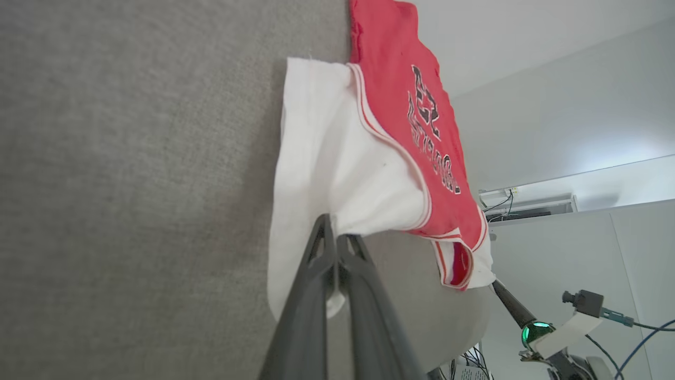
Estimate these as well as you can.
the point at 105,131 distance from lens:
87 mm.
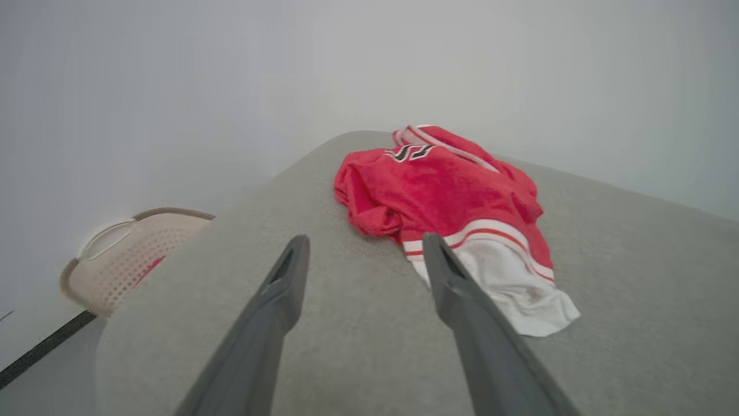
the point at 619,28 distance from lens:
448 mm.
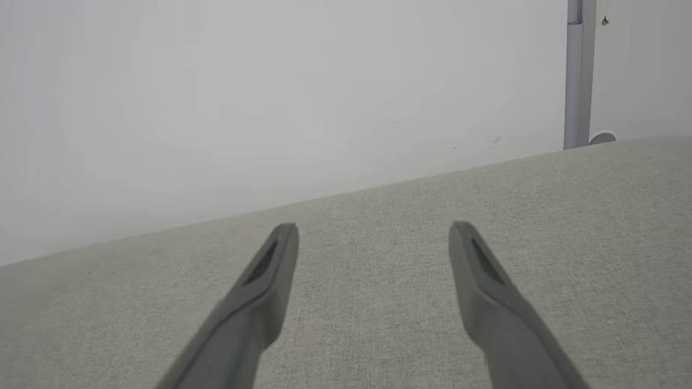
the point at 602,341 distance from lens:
207 mm.
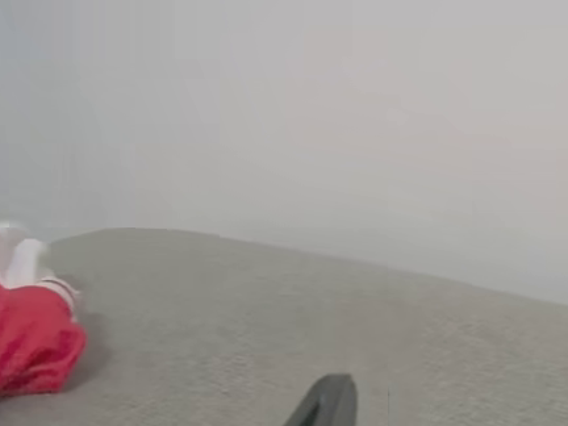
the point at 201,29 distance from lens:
656 mm.
